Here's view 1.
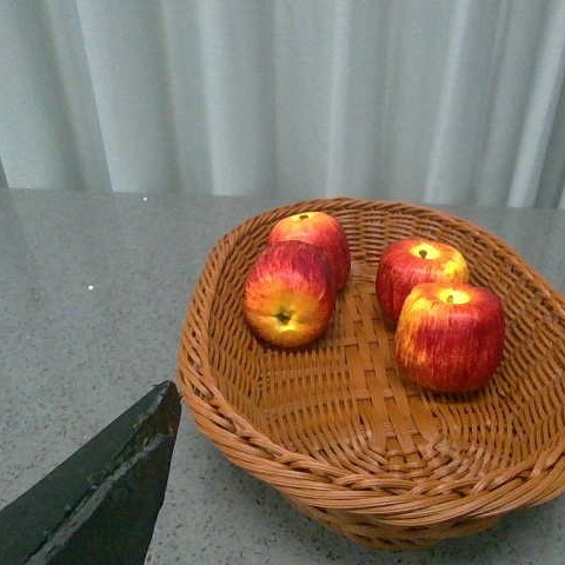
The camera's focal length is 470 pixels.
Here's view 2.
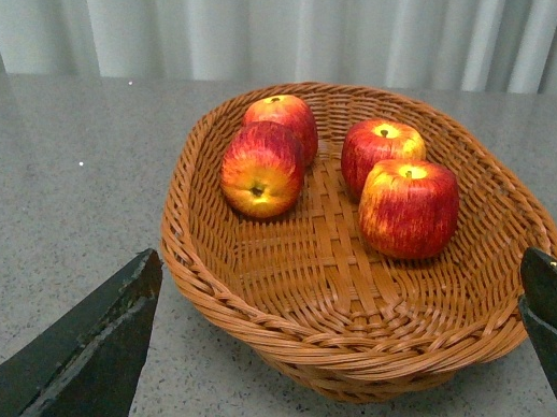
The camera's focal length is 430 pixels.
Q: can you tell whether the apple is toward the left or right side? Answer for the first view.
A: right
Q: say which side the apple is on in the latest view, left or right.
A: right
